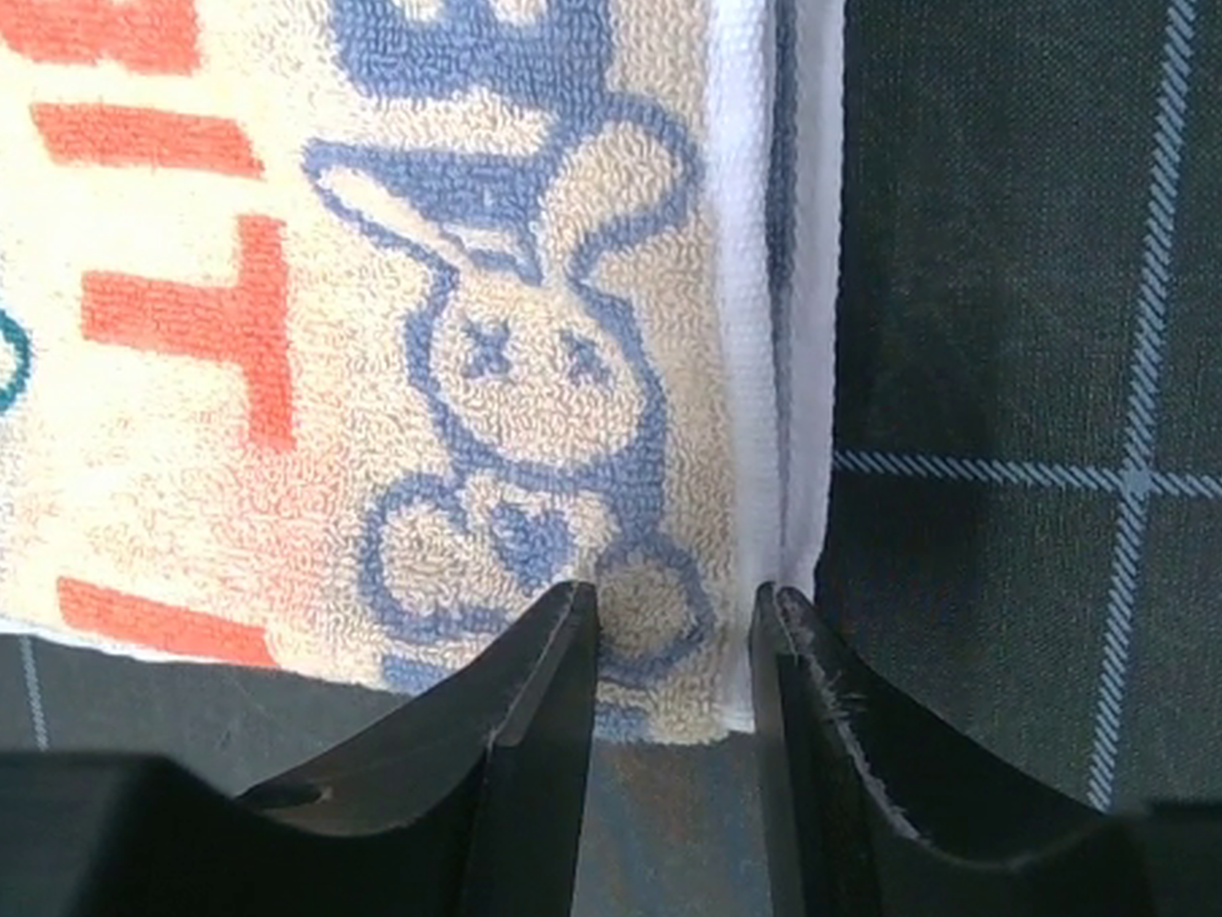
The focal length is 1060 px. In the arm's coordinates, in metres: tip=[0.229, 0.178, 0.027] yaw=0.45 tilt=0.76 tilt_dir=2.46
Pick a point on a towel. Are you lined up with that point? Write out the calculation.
Towel: at (328, 223)
Spot straight below the gripper: (675, 615)
Gap right in the image ≈ -0.052 m
Gap up in the image ≈ 0.054 m
Image right, in the arm's axes = (cos(yaw), sin(yaw)) = (cos(0.45), sin(0.45)) = (0.900, 0.435)
Image up, in the arm's axes = (-sin(yaw), cos(yaw)) = (-0.435, 0.900)
Move = gap right × image right + gap up × image up = -0.052 × (0.900, 0.435) + 0.054 × (-0.435, 0.900) = (-0.070, 0.026) m
New position = tip + move = (0.229, 0.178) + (-0.070, 0.026) = (0.159, 0.204) m
Length of the move = √((-0.070)² + 0.026²) = 0.075 m
Lined up (within 0.02 m)? 0.075 ≥ 0.02, so no
